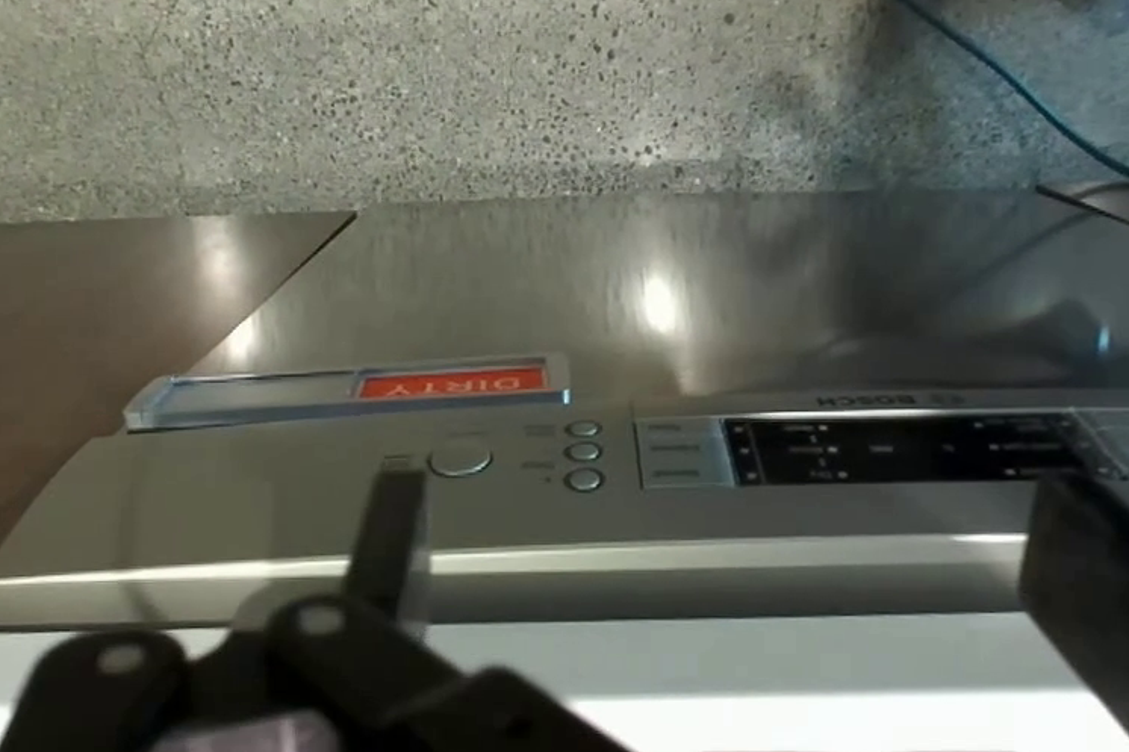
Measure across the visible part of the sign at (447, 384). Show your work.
Real size ≈ 7.8 cm
Edge pixels: (357, 390), (546, 378)
Size in the image = sqrt((546 - 357)^2 + (390 - 378)^2) = 189 px
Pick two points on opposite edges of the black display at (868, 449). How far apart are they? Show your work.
Real size ≈ 11.3 cm
Edge pixels: (730, 453), (1080, 445)
Size in the image = sqrt((1080 - 730)^2 + (453 - 445)^2) = 350 px
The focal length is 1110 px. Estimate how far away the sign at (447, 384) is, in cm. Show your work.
Depth = focal length * real size / size in the image = 1110 * 7.8 / 189 = 45.8 cm
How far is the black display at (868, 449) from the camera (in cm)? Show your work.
Depth = focal length * real size / size in the image = 1110 * 11.3 / 350 = 35.8 cm
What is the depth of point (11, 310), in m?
0.706
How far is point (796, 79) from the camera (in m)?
1.041
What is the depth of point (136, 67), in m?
1.070
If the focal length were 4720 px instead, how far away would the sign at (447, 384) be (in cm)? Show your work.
Depth = focal length * real size / size in the image = 4720 * 7.8 / 189 = 194.8 cm
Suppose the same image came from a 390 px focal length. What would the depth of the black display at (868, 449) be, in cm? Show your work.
Depth = focal length * real size / size in the image = 390 * 11.3 / 350 = 12.6 cm
